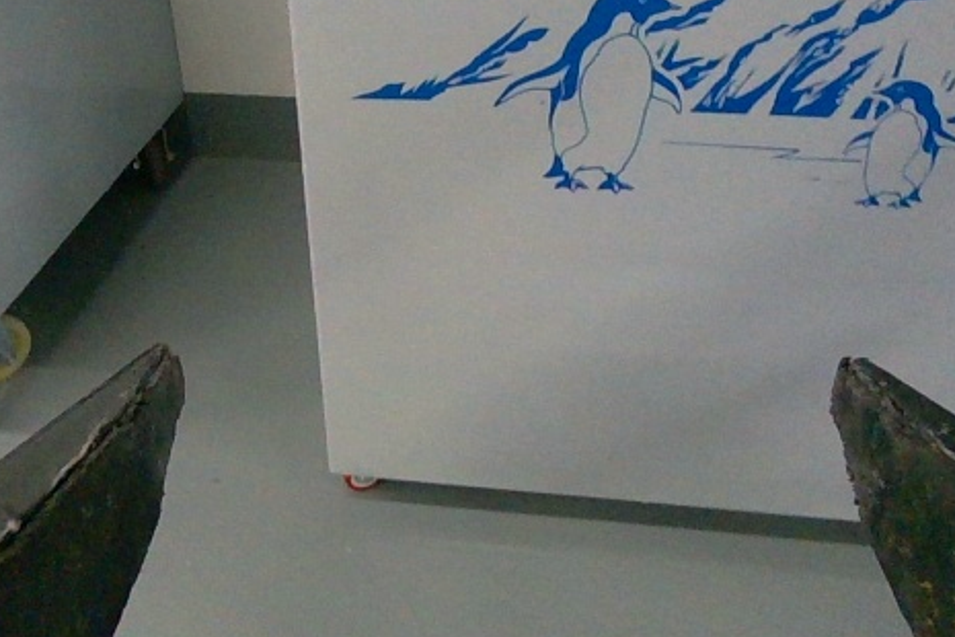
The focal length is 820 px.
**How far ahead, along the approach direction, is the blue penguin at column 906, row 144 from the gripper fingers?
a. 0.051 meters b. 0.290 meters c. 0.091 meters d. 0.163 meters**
b

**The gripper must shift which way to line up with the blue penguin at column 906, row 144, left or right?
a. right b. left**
a

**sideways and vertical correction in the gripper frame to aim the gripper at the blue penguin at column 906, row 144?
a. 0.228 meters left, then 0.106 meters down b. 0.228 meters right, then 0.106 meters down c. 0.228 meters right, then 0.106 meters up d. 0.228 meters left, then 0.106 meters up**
b

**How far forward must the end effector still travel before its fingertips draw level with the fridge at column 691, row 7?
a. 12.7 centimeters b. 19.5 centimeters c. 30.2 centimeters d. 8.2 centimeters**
c

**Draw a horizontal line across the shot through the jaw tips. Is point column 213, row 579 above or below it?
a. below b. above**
a

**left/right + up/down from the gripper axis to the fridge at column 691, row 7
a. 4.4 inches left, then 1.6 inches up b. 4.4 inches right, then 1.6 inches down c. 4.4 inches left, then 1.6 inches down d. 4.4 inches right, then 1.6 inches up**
b

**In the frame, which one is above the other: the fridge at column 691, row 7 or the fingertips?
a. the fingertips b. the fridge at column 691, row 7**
b

